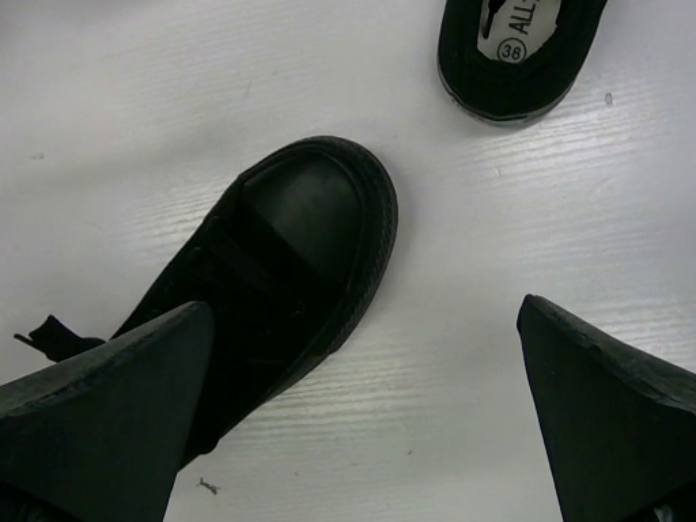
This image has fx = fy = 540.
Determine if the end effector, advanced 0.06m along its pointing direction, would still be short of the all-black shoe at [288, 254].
no
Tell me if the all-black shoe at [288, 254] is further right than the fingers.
no
